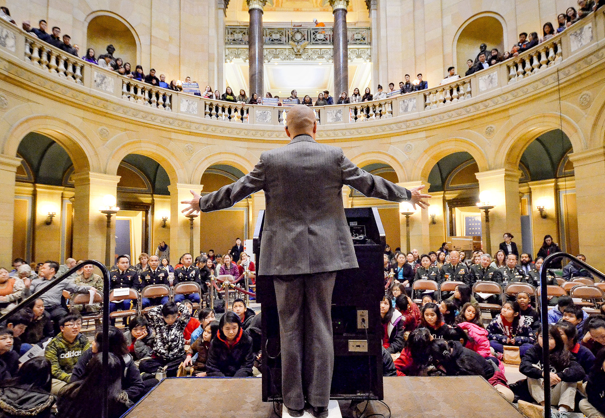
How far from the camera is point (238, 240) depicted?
13269mm

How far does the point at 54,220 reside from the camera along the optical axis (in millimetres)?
12049

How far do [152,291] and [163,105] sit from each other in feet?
22.1

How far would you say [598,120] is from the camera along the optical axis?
7.79 meters

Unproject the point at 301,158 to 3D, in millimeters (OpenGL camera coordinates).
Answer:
(-6, 270, -2060)

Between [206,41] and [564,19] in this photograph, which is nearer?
[564,19]

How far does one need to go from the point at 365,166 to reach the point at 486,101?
498 centimetres

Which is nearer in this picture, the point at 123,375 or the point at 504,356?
the point at 123,375

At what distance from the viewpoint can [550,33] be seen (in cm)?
973

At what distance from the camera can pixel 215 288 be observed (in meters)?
9.36

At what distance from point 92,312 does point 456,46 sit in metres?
13.7

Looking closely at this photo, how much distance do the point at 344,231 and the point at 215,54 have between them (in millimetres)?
14397

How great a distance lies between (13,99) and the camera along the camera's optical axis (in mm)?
7958

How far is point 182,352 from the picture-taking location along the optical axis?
4.67 metres

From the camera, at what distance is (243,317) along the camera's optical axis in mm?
5560

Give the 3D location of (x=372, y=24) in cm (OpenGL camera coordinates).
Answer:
(287, 759, -1595)

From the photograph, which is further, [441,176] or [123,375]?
[441,176]

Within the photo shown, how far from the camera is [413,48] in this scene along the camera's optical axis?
14426mm

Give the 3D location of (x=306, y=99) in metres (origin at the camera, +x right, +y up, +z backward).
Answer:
(0.12, 3.76, -13.24)

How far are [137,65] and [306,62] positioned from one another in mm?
7773

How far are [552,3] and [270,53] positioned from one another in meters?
10.7

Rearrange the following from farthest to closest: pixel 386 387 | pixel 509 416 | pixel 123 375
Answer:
pixel 123 375
pixel 386 387
pixel 509 416

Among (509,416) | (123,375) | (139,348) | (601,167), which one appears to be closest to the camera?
(509,416)
